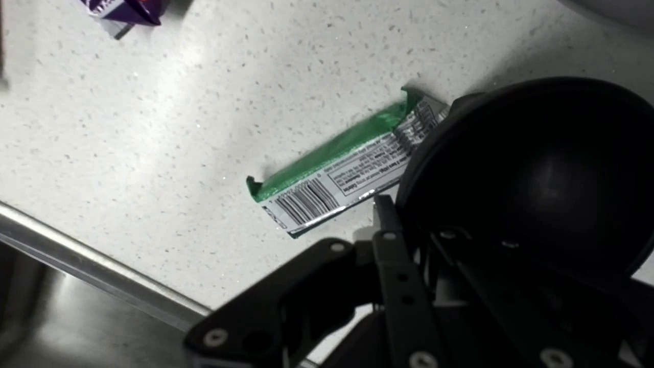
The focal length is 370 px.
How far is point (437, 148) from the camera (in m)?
0.147
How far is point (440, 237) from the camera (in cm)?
12.6
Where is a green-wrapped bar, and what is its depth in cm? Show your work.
Pixel: (337, 164)
Opposite edges: (266, 212), (449, 107)
Span in pixels = √((449 − 266)² + (212 − 107)²) = 211 px
Real span ≈ 12.6 cm
Depth = focal length × real span ÷ span in pixels = 370 × 12.6 ÷ 211 = 22.1 cm
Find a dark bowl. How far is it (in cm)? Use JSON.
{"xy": [541, 168], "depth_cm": 17.7}
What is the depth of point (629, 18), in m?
0.169
